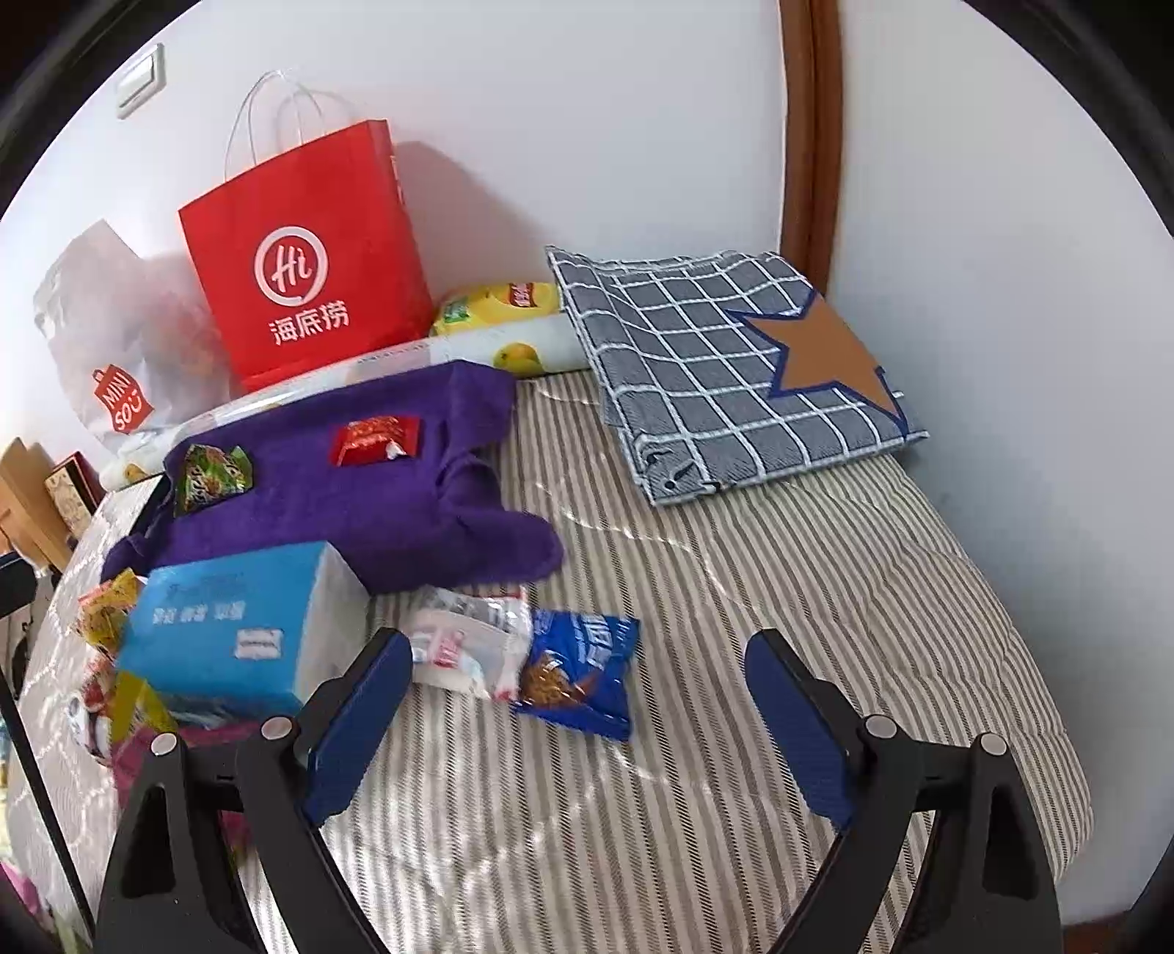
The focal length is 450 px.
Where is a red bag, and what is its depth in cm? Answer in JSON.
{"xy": [303, 246], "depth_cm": 30.6}
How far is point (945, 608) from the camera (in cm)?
20.2
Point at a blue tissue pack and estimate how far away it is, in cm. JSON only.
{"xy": [230, 637], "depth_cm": 15.3}
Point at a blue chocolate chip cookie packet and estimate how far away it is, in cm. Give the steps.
Location: (572, 674)
Edge pixels: (527, 658), (623, 679)
Size in the image = √((623 − 527)² + (679 − 658)²) = 98 px
Actual size ≈ 4.4 cm
Distance from the camera = focal length × actual size ÷ size in the image = 450 × 4.4 ÷ 98 = 20.2 cm
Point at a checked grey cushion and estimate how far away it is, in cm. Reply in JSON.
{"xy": [703, 412], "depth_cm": 29.5}
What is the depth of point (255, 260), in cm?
30.1
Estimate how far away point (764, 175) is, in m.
0.408
